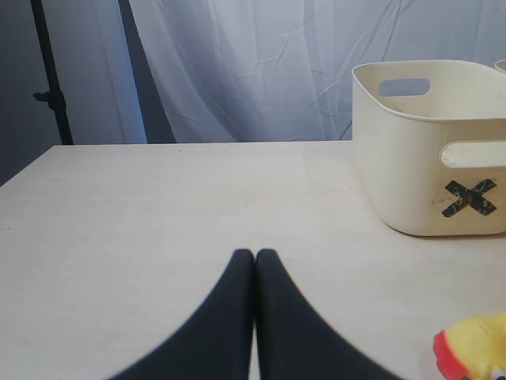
Q1. Up or down in the image to point at the rubber chicken? Answer in JSON.
A1. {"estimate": "down"}

Q2. The rubber chicken - right of the hand or not? Answer in JSON.
A2. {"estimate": true}

Q3. How much approach distance remains between the fingertips and the rubber chicken? (in mm) Answer in JSON.
A3. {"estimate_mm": 117}

